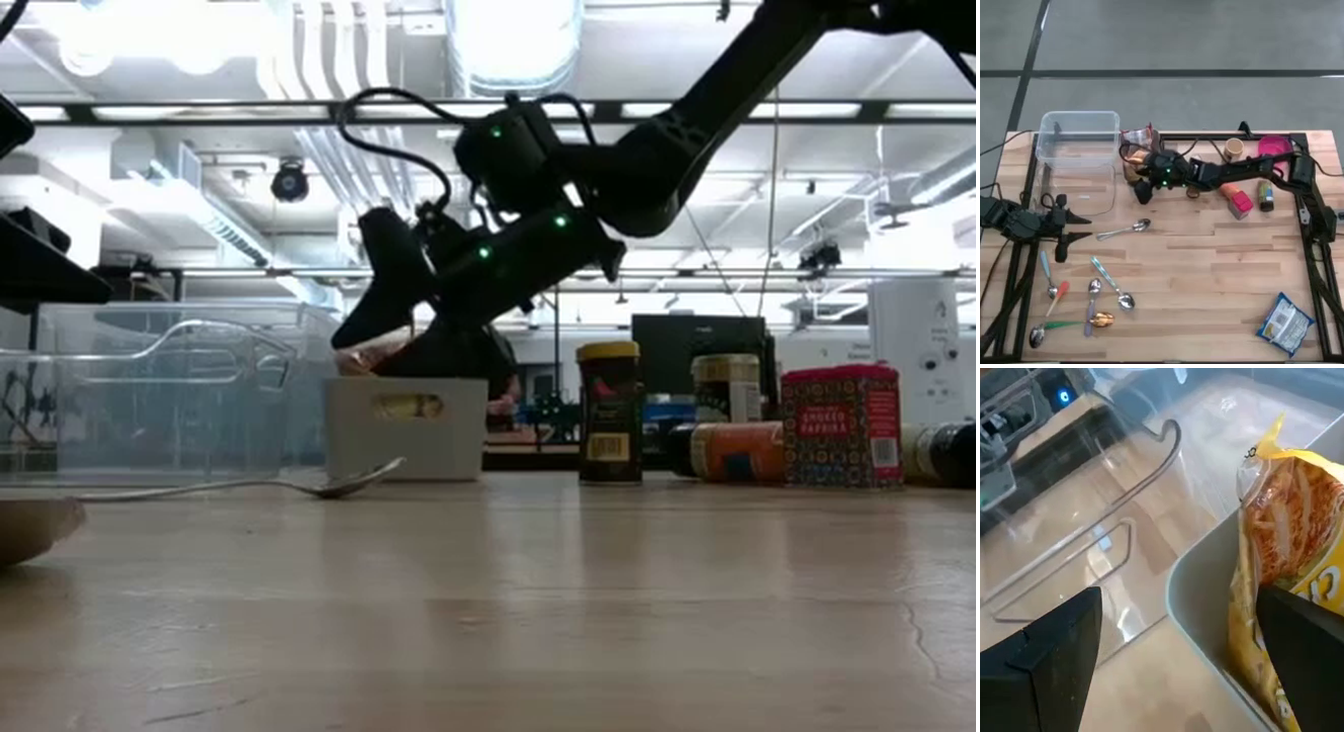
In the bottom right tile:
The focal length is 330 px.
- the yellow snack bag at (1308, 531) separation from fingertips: 4 cm
